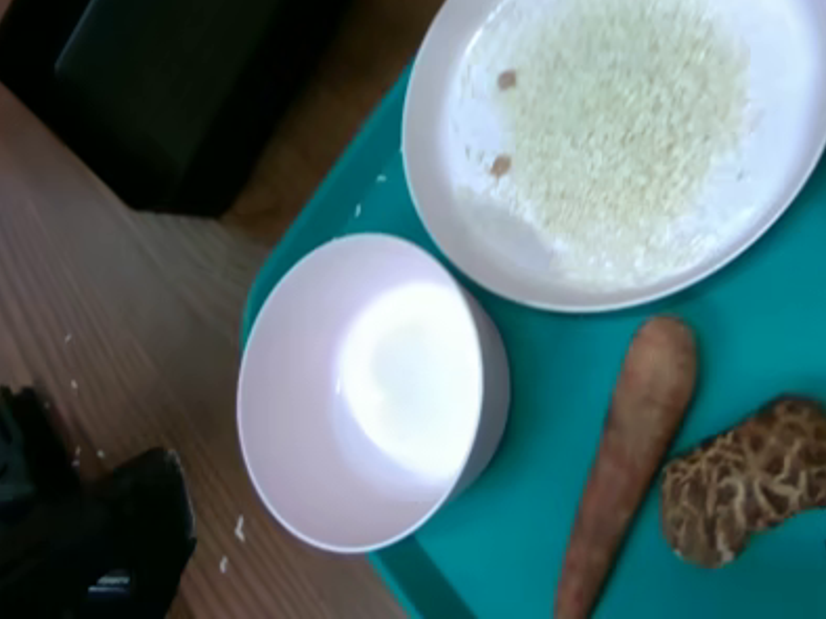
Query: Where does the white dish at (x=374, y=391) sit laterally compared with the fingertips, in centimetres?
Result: With respect to the gripper tips, the lateral displacement of the white dish at (x=374, y=391) is 6.3 cm to the left.
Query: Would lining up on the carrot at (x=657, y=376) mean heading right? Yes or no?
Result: Yes.
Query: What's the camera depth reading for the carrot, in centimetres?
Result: The carrot lies at roughly 23.1 cm from the camera.
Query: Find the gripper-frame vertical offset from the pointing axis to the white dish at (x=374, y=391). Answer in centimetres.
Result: The TCP, moving up or down in the end effector's frame to center on the white dish at (x=374, y=391), needs to go 12.0 cm down.
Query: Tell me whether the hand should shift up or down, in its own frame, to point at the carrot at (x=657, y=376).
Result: In the gripper's frame, pointing straight at the carrot at (x=657, y=376) requires the gripper to move down.
